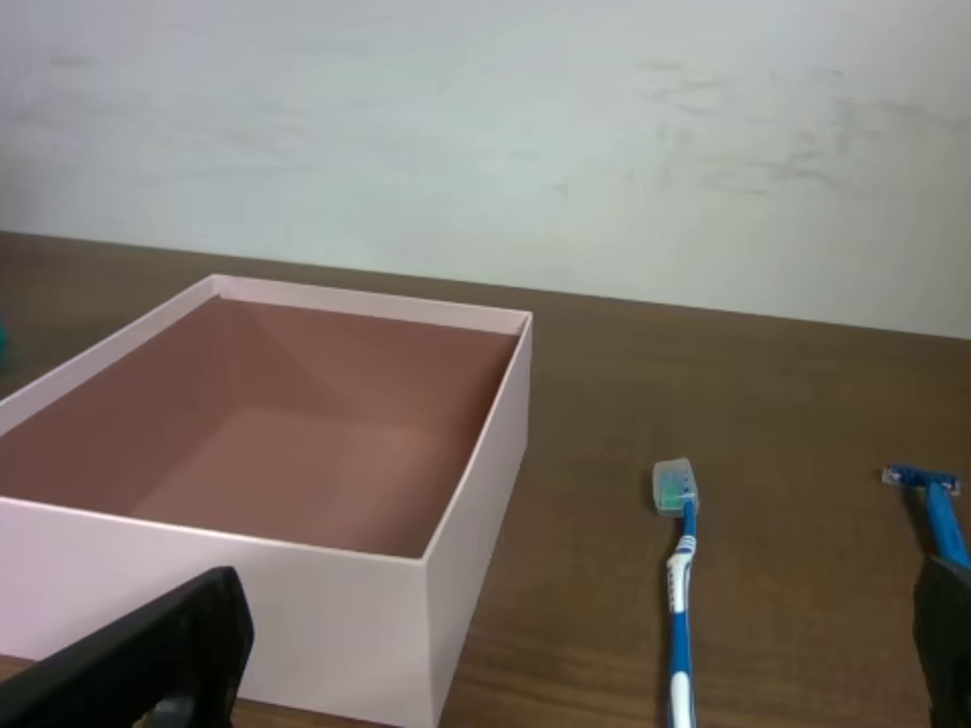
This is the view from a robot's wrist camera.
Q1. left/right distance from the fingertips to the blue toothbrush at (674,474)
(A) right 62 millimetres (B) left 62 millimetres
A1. A

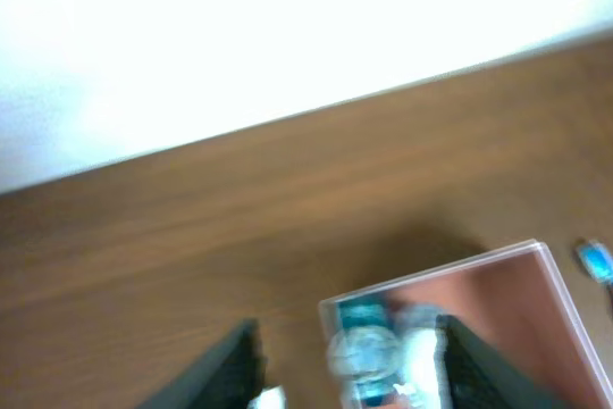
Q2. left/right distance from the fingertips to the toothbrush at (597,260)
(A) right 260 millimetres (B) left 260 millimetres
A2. A

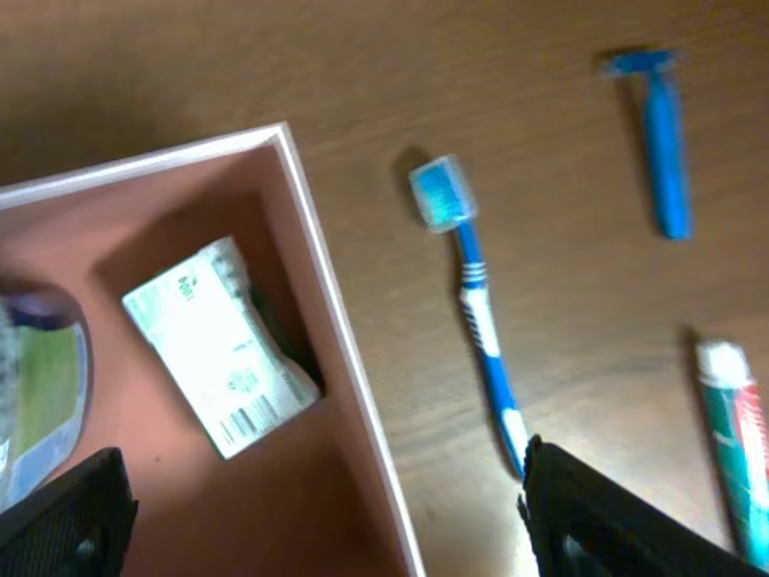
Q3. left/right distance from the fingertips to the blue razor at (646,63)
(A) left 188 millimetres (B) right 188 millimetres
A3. B

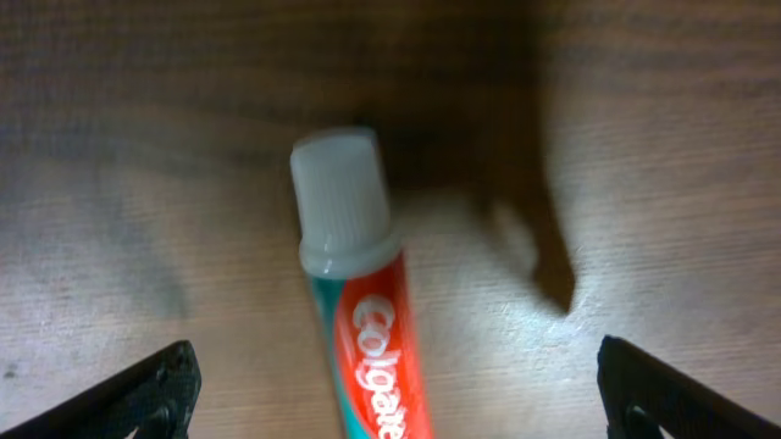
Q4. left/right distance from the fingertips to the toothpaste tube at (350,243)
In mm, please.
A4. Left 7 millimetres

